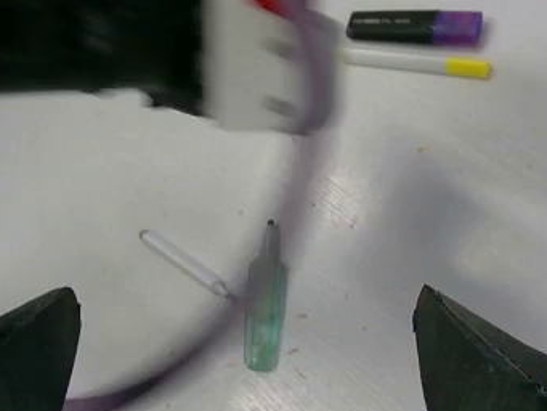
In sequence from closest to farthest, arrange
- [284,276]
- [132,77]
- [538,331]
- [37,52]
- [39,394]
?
1. [39,394]
2. [37,52]
3. [132,77]
4. [538,331]
5. [284,276]

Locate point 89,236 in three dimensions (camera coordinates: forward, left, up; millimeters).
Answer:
(583, 172, -29)

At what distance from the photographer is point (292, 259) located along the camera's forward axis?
48.6 cm

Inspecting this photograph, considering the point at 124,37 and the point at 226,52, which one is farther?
the point at 124,37

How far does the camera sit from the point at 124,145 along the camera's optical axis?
59.9 centimetres

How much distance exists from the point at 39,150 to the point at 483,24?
44.3 centimetres

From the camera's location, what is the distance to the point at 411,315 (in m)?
0.435

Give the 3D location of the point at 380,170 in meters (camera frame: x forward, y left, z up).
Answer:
(0.478, -0.081, 0.026)

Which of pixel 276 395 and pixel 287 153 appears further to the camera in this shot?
pixel 287 153

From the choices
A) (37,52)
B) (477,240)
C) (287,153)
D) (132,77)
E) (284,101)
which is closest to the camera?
(284,101)

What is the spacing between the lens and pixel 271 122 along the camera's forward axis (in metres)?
0.226

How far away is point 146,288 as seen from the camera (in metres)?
0.537

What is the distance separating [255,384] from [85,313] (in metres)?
0.183

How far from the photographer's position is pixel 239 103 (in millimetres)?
226

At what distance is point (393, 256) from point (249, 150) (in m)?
0.158

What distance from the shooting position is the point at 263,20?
216mm

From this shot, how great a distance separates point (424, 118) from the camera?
0.476 meters

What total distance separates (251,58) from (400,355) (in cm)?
27.5

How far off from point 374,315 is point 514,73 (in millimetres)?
201

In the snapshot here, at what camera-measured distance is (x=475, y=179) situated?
44.5 cm

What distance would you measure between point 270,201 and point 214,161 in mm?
70

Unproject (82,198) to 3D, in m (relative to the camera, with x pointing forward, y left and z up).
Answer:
(0.602, 0.183, 0.007)

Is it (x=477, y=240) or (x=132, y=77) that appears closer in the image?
(x=132, y=77)
